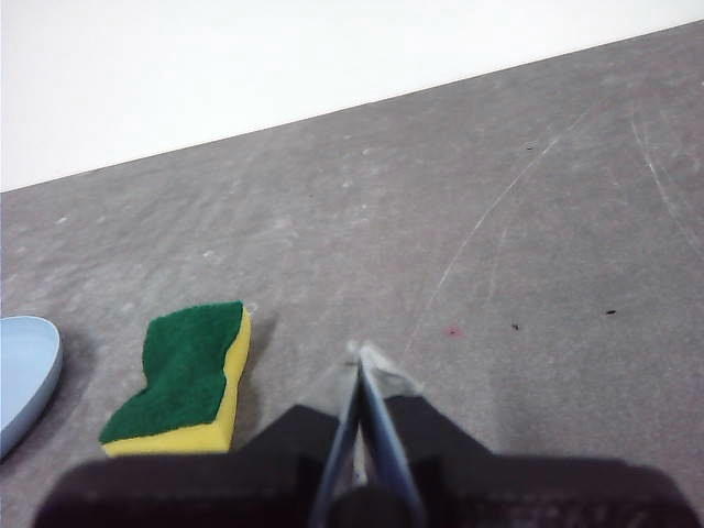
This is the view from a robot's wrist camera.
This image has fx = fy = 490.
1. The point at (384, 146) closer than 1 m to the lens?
Yes.
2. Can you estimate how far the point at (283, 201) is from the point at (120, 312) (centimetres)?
It's about 19.8 cm.
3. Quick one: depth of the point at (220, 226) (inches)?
Looks like 21.0 in.
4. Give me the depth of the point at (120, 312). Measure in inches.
17.2 in or so.
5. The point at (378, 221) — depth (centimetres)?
Depth: 45.0 cm.
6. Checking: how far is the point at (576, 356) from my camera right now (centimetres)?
The depth is 26.9 cm.
